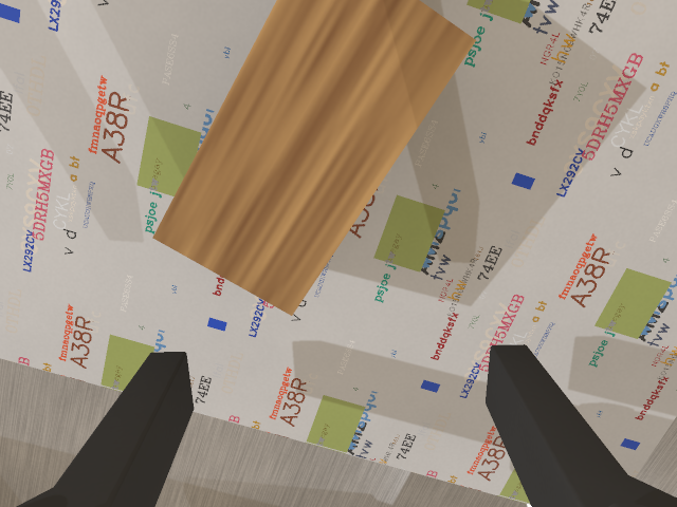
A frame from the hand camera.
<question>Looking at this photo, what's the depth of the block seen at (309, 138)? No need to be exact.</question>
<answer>9 cm</answer>
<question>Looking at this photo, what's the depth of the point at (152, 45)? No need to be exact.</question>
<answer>11 cm</answer>
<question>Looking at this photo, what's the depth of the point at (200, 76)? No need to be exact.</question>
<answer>11 cm</answer>
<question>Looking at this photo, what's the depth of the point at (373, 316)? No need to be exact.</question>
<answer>13 cm</answer>
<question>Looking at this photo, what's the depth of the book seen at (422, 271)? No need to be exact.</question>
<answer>12 cm</answer>
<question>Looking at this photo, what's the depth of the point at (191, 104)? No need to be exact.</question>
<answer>11 cm</answer>
